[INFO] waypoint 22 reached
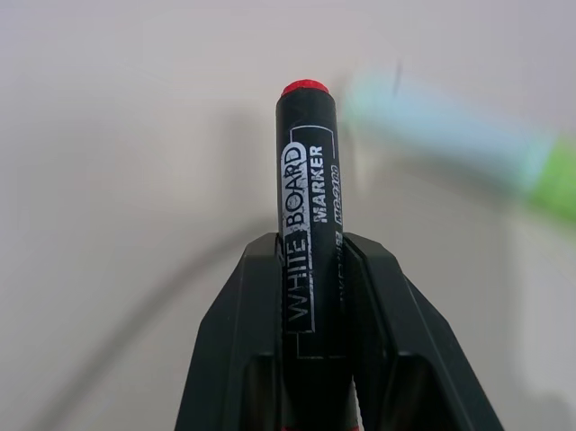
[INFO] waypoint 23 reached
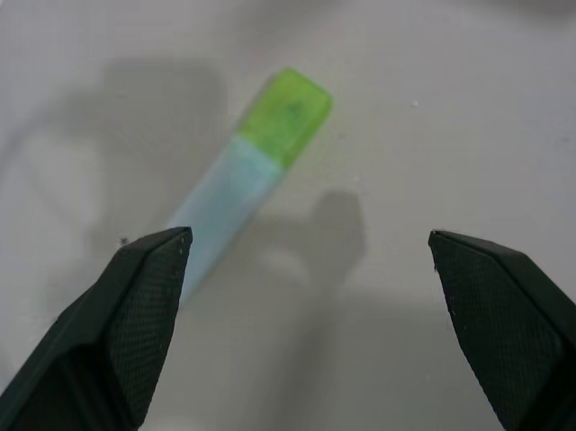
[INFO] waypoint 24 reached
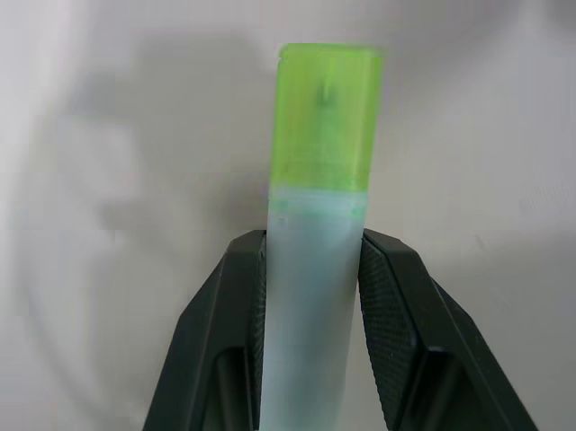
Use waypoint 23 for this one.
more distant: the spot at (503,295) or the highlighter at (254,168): The highlighter at (254,168).
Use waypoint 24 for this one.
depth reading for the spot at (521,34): 11.3 cm.
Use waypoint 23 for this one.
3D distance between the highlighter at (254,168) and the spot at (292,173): 1.6 cm.
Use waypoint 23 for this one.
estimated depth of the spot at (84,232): 15.3 cm.
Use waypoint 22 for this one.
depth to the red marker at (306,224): 8.9 cm.
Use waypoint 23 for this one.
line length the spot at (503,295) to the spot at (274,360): 8.7 cm.
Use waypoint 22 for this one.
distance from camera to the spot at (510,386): 10.1 cm.
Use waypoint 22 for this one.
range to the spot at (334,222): 9.0 cm.
